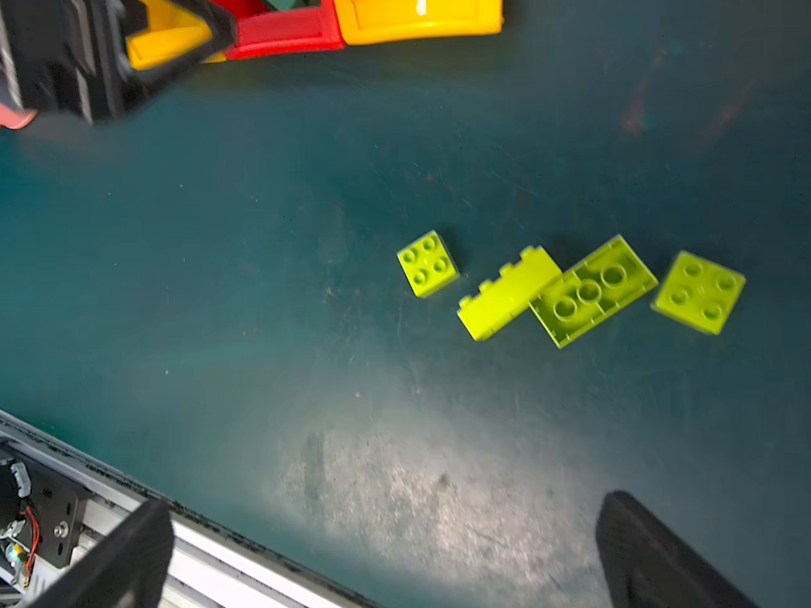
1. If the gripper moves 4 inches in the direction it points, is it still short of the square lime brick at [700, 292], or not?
Yes.
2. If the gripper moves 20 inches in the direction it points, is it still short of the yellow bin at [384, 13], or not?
No.
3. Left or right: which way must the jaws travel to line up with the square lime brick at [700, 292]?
Right.
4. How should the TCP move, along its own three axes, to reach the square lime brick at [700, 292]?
Right: 7.1 inches; down: 0.9 inches; forward: 6.1 inches.
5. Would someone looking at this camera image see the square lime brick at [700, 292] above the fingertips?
Yes.
